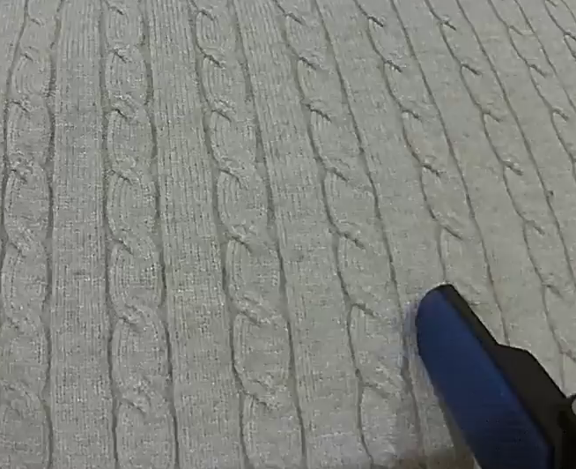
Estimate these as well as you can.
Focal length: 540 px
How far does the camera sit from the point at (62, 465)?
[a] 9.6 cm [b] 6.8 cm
[a] 9.6 cm
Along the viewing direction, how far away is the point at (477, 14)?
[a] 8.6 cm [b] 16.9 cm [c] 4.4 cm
[b] 16.9 cm
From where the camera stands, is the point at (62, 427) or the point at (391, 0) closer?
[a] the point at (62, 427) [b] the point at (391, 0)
[a] the point at (62, 427)
